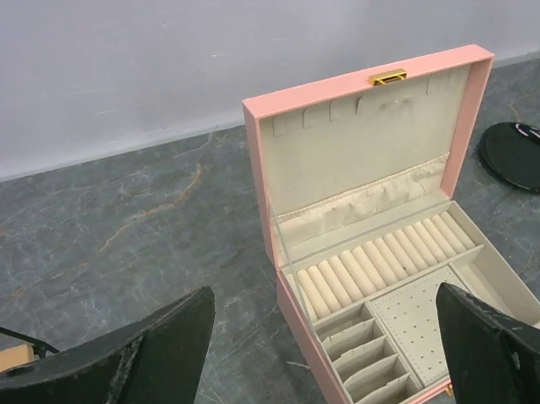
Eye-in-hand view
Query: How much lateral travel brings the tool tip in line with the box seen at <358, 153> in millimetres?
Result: 29 mm to the right
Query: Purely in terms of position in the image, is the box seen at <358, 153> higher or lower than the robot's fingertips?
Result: Higher
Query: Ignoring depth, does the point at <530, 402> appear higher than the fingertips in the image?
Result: No
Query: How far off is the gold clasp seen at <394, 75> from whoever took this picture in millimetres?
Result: Around 313 mm
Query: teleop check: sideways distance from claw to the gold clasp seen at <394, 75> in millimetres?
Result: 54 mm to the right
